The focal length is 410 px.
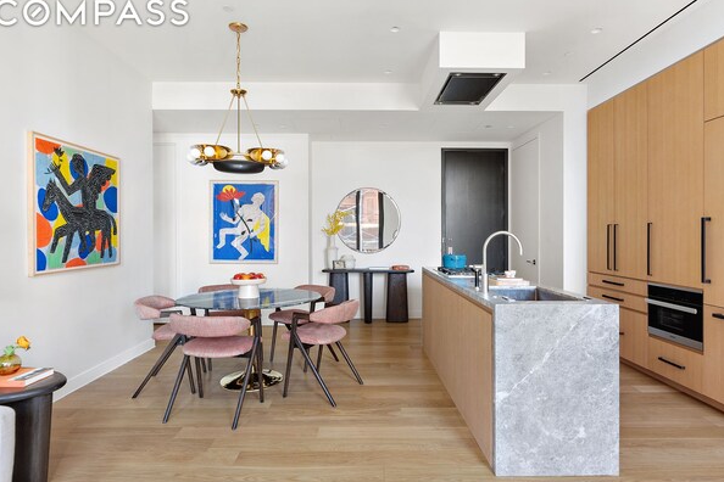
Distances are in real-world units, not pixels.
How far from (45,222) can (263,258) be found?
2.88 meters

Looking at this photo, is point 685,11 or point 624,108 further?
point 624,108

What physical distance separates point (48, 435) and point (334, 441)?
1.52 m

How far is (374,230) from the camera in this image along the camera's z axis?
629 centimetres

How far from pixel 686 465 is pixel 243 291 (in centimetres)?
312

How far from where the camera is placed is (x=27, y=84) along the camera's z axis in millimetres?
2885

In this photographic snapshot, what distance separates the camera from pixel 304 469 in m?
2.28

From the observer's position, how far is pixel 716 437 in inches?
103

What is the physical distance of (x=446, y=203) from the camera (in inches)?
248

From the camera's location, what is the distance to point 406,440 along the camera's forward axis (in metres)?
2.58

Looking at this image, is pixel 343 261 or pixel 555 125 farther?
pixel 343 261

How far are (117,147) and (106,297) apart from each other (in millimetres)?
1431

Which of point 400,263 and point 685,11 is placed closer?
point 685,11

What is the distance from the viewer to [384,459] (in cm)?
237

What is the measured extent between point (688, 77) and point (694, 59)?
13 centimetres

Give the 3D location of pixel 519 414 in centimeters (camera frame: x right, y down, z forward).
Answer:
(82, 90, 215)

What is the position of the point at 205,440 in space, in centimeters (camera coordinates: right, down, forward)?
(-99, 125, 260)

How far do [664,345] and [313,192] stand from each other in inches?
181

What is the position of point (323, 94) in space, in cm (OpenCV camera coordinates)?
(-43, -163, 452)

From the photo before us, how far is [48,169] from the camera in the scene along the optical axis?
9.92 ft

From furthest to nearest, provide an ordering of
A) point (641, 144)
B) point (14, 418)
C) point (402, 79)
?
point (402, 79) > point (641, 144) > point (14, 418)

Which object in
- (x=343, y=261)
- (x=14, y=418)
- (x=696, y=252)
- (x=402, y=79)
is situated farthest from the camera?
(x=343, y=261)

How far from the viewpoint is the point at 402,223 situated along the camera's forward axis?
6286 mm
